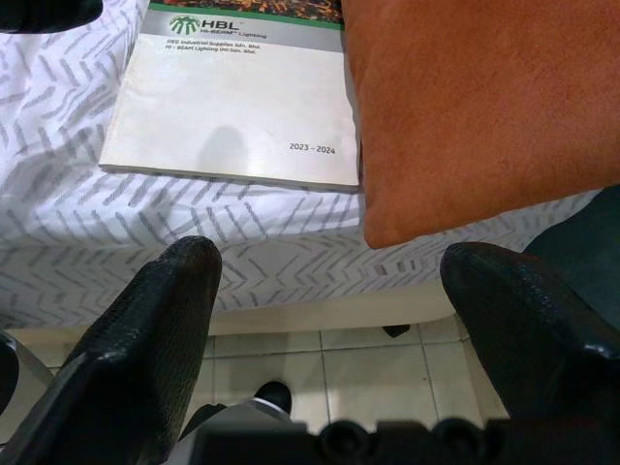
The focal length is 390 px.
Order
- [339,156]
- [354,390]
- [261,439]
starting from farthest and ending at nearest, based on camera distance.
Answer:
[354,390], [339,156], [261,439]

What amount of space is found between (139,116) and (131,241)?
3.89 inches

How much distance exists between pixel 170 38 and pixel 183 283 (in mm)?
340

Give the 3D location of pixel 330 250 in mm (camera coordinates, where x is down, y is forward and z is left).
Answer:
(19, 341, -18)

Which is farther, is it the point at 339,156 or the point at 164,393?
the point at 339,156

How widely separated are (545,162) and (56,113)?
0.340m

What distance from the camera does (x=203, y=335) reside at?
91 mm

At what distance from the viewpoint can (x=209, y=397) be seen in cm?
64.9

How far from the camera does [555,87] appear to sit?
205 millimetres

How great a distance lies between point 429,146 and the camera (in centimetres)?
24.7

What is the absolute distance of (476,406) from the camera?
692mm

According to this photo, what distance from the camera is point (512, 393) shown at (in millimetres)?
74

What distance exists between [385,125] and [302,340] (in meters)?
0.516

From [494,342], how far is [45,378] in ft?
1.352

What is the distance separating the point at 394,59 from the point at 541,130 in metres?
0.113

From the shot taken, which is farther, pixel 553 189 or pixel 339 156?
pixel 339 156

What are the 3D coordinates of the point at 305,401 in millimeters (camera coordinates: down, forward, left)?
(293, 662, 8)

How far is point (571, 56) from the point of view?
7.99 inches

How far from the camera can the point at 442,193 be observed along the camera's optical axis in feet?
0.796

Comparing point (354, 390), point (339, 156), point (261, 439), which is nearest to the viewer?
point (261, 439)

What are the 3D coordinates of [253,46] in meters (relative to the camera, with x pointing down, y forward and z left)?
(-0.163, 0.349, 0.052)

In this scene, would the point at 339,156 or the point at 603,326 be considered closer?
the point at 603,326

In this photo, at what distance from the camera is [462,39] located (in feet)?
0.796
